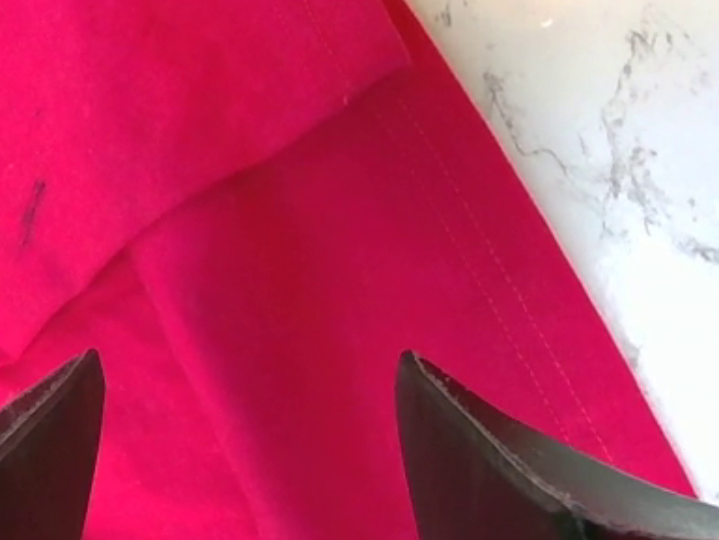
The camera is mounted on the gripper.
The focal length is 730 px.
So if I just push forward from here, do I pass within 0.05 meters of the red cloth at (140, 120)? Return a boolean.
true
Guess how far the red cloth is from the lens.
0.184 meters
